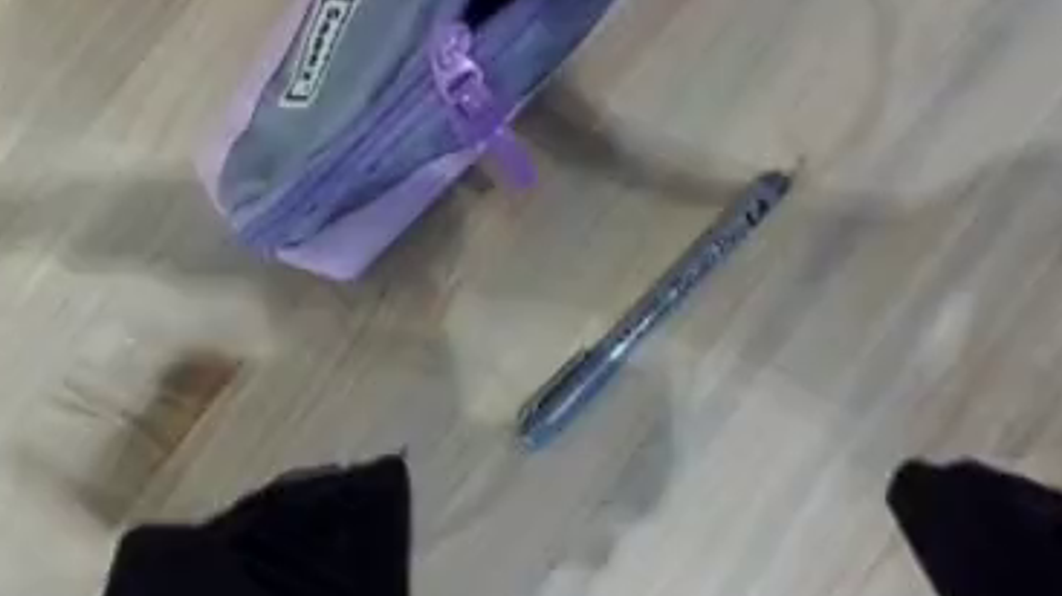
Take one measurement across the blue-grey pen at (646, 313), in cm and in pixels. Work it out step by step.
Real size ~ 14.2 cm
Edge pixels: (521, 439), (785, 175)
Apparent size = sqrt((785 - 521)**2 + (439 - 175)**2) = 373 px
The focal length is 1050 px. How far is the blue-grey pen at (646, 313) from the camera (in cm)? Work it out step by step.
Distance = focal length * real size / apparent size = 1050 * 14.2 / 373 = 40.0 cm
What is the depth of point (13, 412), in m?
0.365
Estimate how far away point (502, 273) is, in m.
0.392
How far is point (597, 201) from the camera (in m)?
0.396
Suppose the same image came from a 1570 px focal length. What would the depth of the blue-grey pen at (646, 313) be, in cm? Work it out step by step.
Distance = focal length * real size / apparent size = 1570 * 14.2 / 373 = 59.8 cm
